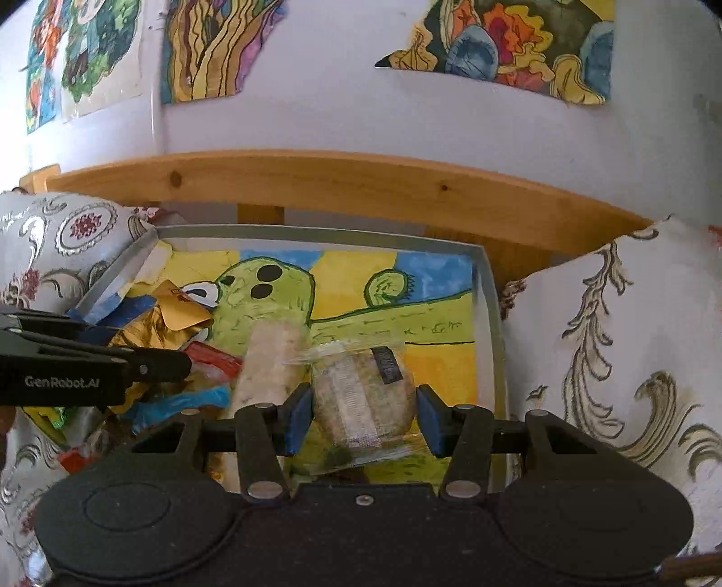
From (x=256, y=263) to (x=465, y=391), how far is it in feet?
0.726

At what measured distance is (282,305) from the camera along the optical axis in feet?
0.892

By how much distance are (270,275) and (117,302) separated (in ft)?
0.534

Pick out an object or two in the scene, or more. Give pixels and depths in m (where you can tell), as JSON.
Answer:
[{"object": "pale oblong rice bar", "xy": [271, 357], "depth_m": 0.194}, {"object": "clear wrapper", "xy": [361, 393]}]

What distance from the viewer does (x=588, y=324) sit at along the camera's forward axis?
0.553 ft

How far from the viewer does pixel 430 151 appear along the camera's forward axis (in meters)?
0.311

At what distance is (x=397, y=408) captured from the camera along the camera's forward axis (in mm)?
132

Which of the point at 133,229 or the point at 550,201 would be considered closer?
the point at 550,201

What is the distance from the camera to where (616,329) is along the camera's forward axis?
0.153 metres

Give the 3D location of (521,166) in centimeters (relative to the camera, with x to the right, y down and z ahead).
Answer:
(15.8, -14.6, 29.3)

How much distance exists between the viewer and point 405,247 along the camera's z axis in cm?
29.2

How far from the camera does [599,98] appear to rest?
226 millimetres

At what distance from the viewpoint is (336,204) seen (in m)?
0.294

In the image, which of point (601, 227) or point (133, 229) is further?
point (133, 229)

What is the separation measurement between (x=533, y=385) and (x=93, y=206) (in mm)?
458

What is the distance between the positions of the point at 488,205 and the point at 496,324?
0.110m

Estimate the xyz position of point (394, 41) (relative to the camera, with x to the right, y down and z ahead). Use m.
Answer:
(0.029, -0.265, 0.254)

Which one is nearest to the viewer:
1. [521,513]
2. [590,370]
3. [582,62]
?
[521,513]
